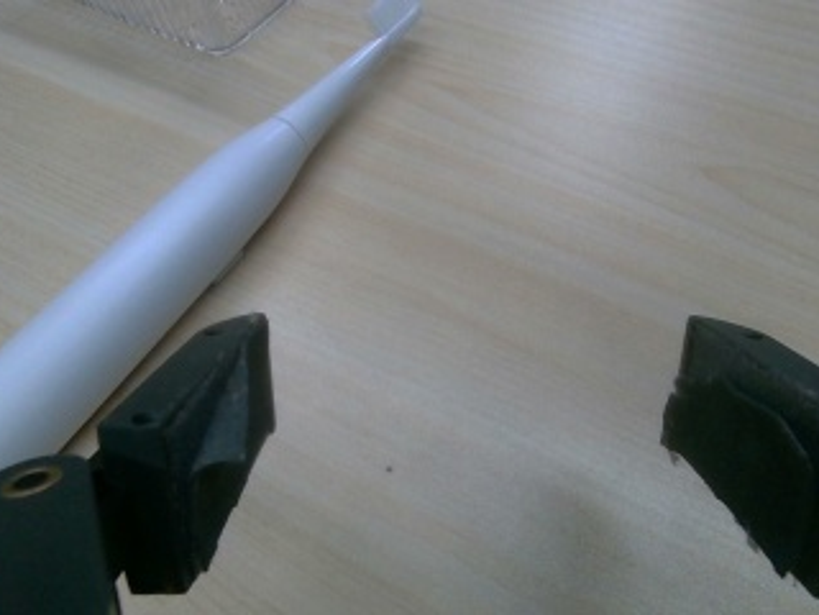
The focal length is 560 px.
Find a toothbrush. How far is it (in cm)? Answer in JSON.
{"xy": [14, 413], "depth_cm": 12.7}
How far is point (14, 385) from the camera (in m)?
0.13
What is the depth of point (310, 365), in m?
0.15
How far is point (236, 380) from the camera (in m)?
0.08
